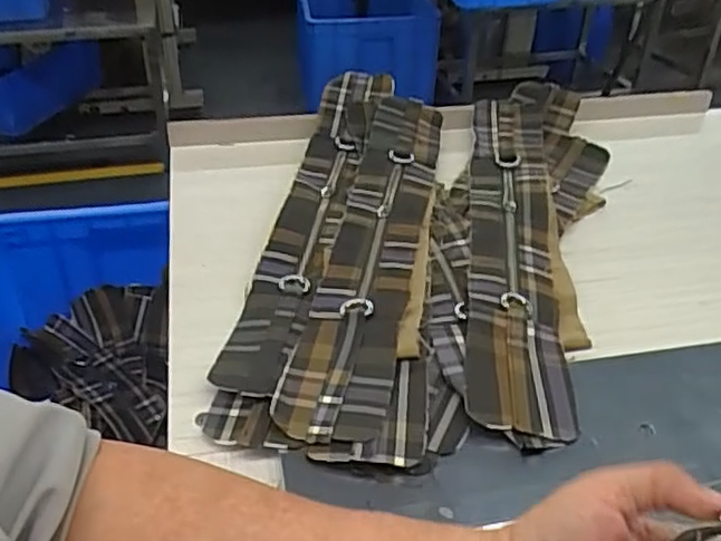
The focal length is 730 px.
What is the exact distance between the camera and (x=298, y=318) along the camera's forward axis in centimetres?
52.7

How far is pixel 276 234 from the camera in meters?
0.589

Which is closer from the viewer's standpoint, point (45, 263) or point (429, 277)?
point (429, 277)

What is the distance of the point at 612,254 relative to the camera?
0.619m

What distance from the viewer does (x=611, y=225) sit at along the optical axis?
652 mm

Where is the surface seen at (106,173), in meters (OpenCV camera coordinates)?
(-0.805, -0.308, 2.297)

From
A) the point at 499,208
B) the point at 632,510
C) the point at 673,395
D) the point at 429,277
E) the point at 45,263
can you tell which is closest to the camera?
the point at 632,510

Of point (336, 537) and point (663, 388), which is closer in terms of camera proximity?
point (336, 537)

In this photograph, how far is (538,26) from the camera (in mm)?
2482

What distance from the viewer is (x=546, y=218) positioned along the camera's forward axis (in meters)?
0.619

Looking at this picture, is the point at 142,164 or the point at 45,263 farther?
the point at 142,164

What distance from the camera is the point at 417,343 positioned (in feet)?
1.630

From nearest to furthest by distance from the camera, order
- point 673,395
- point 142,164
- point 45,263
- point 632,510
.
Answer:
point 632,510 < point 673,395 < point 45,263 < point 142,164

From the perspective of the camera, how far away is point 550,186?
66.8cm

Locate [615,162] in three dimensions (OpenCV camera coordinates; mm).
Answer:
(252, -107, 729)

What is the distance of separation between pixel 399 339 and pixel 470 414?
0.247ft

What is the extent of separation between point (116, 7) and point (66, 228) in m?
1.473

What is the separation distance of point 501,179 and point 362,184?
0.428 ft

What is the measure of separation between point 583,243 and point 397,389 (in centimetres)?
24.8

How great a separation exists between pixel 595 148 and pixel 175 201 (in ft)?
1.371

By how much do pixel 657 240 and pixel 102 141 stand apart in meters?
2.003

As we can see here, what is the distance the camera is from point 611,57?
2.702m

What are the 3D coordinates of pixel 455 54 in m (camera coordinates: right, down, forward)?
(0.356, -0.809, 2.738)
